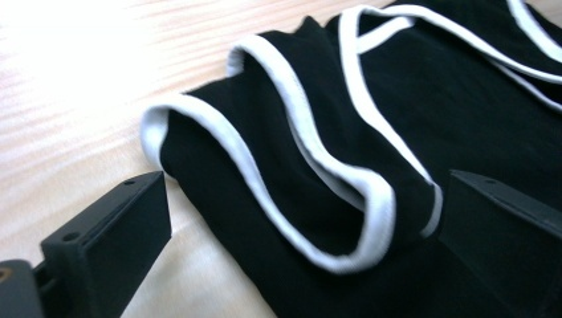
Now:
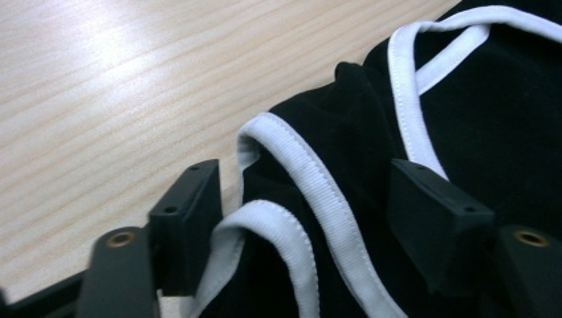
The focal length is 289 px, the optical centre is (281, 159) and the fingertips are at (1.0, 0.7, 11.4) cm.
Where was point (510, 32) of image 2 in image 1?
[424, 24]
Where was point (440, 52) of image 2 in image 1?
[375, 28]
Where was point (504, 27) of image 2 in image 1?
[420, 20]
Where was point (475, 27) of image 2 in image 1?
[401, 17]
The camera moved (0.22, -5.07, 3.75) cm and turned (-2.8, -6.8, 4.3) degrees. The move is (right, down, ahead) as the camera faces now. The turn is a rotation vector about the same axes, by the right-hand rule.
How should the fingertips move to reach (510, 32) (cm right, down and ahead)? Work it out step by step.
Same point in image 1: (424, 24)
Lens distortion: small
Without the rotation = (424, 24) rotated by (2.8, 6.8, -4.3) degrees = (462, -17)
Disparity in y = -17 - 32 = -49 px
Pixels from centre = -17 - 159 = -176 px
Depth = (focal length · move down - pixels from centre · move ahead) / disparity = (289 · (-5.07) - (-176) · 3.75) / (-49) = (-1465.23 - (-660)) / (-49) = -805.23 / (-49) = 16.4 cm
Right of the camera ≈ 13.2 cm
Down from the camera ≈ -7.3 cm
Offset = (right, down, depth) - fingertips = (13.2, -7.3, 16.4) - (1.0, 0.7, 11.4) = (12.2, -8.0, 5.0) cm
Between the fingers? no
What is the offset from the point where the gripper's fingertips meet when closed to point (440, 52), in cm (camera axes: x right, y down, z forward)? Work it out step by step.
Same point in image 1: (375, 28)
Lens distortion: small
Without the rotation = (375, 28) rotated by (2.8, 6.8, -4.3) degrees = (406, -5)
Disparity in y = -5 - 52 = -57 px
Pixels from centre = -5 - 159 = -164 px
Depth = (focal length · move down - pixels from centre · move ahead) / disparity = (289 · (-5.07) - (-164) · 3.75) / (-57) = (-1465.23 - (-615)) / (-57) = -850.23 / (-57) = 14.9 cm
Right of the camera ≈ 8.3 cm
Down from the camera ≈ -5.6 cm
Offset = (right, down, depth) - fingertips = (8.3, -5.6, 14.9) - (1.0, 0.7, 11.4) = (7.3, -6.3, 3.5) cm
Between the fingers? no
